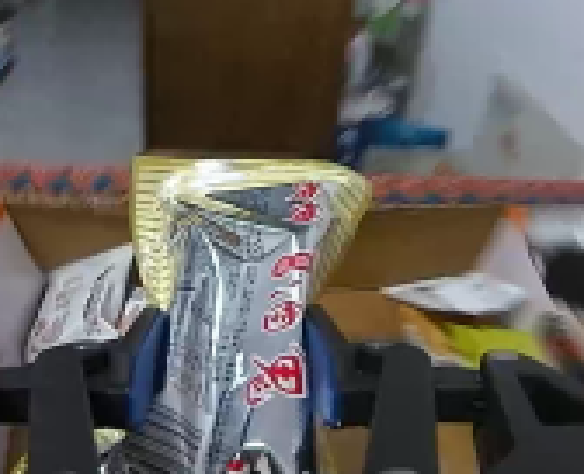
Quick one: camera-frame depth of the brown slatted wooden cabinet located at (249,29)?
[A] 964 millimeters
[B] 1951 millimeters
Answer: [A]
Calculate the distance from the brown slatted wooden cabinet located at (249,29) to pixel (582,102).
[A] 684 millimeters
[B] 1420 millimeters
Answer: [A]
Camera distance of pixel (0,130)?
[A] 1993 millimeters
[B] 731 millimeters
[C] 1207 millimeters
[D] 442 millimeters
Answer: [A]
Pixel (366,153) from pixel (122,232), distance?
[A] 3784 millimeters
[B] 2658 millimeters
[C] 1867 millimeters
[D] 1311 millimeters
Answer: [D]
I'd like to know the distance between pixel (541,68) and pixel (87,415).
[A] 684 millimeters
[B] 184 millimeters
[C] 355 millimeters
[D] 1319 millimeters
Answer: [D]
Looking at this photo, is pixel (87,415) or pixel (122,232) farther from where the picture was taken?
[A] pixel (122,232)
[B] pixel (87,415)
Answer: [A]
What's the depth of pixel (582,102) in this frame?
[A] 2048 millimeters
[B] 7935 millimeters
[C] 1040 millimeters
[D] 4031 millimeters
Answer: [C]
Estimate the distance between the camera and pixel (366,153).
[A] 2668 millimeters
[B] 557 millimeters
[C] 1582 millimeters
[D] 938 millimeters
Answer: [C]
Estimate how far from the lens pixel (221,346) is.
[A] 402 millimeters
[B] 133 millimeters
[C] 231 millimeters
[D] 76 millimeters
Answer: [B]
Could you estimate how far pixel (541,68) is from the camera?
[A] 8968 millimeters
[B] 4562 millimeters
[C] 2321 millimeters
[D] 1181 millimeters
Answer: [D]
